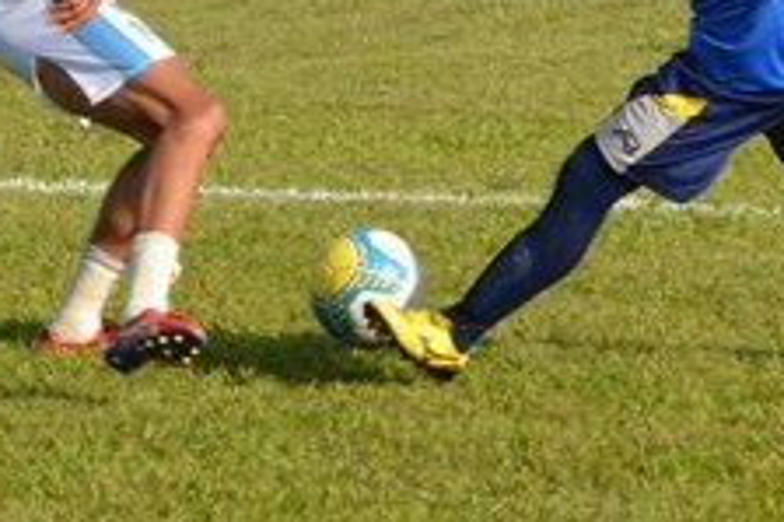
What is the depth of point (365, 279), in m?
16.156
